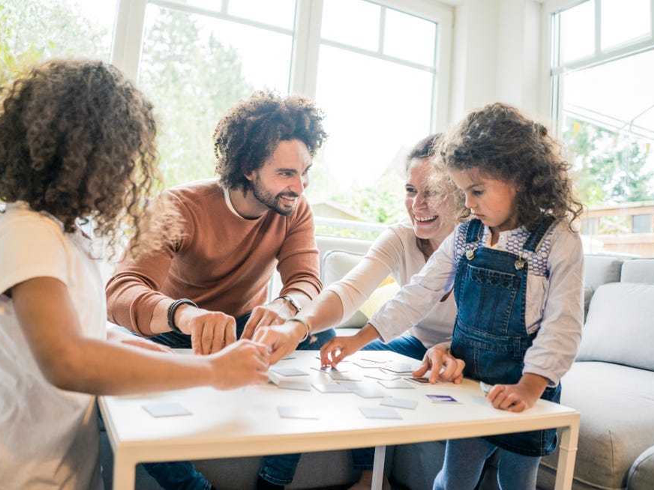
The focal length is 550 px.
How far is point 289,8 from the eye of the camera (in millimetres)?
3647

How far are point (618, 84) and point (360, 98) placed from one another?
5.42 ft

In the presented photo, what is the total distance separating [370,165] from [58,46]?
2.08m

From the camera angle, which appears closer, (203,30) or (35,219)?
(35,219)

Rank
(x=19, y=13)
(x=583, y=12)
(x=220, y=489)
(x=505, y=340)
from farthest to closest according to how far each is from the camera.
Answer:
(x=583, y=12) → (x=19, y=13) → (x=220, y=489) → (x=505, y=340)

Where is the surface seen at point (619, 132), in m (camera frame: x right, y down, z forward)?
(1.80, -0.69, 3.46)

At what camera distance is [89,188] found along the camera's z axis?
879 millimetres

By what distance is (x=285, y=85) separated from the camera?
362 centimetres

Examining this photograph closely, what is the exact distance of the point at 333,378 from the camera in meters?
1.12

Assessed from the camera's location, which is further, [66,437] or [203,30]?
[203,30]

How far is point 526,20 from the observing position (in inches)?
156

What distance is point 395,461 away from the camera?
72.8 inches

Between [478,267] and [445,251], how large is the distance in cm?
13

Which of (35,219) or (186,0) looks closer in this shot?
(35,219)

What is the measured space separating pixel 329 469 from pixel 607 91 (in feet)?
10.3

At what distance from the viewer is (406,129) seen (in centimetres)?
411

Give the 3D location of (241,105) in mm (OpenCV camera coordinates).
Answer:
(-287, -471, 1854)

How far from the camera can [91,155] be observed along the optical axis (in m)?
0.90

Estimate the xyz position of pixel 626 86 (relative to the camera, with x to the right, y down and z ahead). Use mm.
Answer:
(1871, -992, 3514)

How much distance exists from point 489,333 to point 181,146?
246cm

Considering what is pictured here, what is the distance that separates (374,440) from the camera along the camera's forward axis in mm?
819

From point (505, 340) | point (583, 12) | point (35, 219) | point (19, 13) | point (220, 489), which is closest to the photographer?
point (35, 219)

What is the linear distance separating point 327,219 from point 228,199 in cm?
181
